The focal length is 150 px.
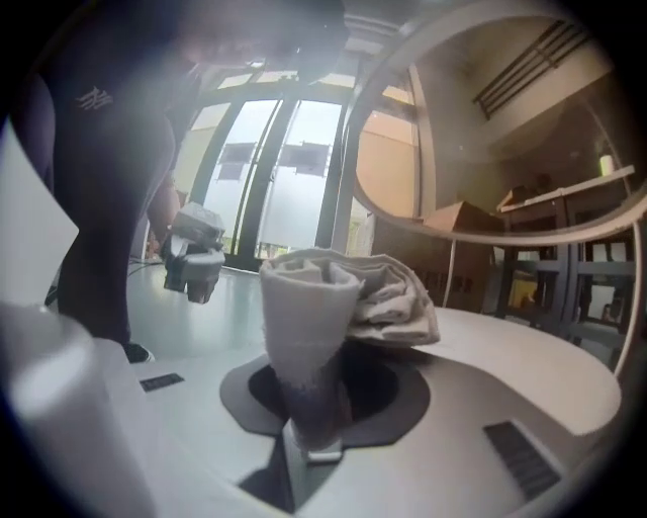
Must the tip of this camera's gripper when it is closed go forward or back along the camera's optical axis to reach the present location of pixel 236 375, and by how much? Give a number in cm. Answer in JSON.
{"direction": "back", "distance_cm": 5.4}

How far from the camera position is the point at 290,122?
5.065ft

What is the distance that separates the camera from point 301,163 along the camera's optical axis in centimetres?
154.3

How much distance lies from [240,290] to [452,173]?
229.1 centimetres

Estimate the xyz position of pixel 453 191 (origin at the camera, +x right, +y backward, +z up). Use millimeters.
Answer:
(1372, -1301, 712)

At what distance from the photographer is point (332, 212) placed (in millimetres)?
1504

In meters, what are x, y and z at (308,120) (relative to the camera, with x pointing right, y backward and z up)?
(-0.234, -1.559, 1.743)

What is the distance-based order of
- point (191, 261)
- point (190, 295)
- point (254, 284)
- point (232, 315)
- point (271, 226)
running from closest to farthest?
1. point (191, 261)
2. point (190, 295)
3. point (232, 315)
4. point (254, 284)
5. point (271, 226)

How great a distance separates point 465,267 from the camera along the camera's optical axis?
22.24 inches

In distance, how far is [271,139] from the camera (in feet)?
4.940

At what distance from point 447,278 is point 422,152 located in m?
1.886

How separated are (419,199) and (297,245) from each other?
4.896ft

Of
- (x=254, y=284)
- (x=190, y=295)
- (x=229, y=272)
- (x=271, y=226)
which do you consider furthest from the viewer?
(x=271, y=226)

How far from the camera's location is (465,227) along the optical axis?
57.1cm

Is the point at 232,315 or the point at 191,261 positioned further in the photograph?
the point at 232,315

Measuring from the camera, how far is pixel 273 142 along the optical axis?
1.505 m

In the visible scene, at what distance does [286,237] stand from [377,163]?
1.377 metres

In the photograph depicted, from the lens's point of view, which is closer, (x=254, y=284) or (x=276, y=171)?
(x=254, y=284)

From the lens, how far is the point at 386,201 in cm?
160.9

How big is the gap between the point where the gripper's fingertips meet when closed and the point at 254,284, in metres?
1.081

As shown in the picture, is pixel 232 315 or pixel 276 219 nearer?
pixel 232 315

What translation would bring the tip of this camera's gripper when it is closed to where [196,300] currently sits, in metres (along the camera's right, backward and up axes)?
(-0.196, -0.083, -0.015)

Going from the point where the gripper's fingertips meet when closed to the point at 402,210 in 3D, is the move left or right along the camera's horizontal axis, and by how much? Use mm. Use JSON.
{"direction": "right", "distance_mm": 879}

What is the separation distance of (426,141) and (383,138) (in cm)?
54.8

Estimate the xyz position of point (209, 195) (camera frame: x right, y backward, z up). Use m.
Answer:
(-1.414, -1.498, 0.740)

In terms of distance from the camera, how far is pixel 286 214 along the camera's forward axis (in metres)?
1.527

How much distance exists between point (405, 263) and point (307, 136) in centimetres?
187.8
